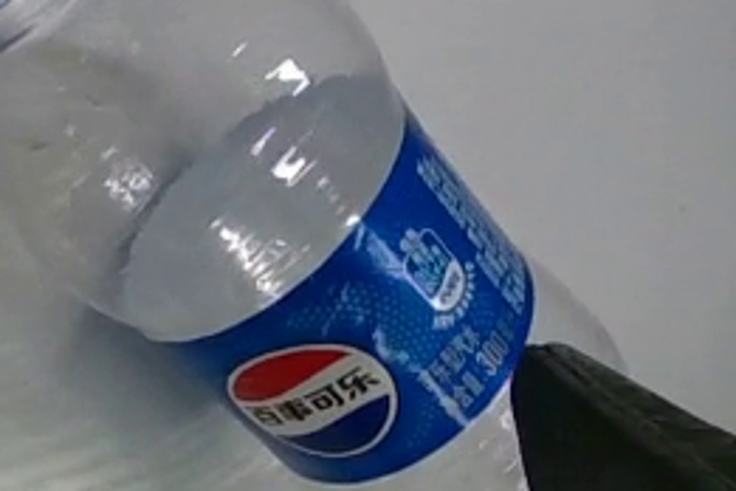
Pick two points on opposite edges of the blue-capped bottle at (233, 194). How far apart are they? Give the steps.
True size ≈ 5.7 cm
Edges: (121, 319), (371, 43)
Size in the image = √((371 - 121)² + (319 - 43)²) = 372 px
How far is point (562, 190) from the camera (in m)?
0.29
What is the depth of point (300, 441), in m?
0.16
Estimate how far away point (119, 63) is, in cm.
15.2
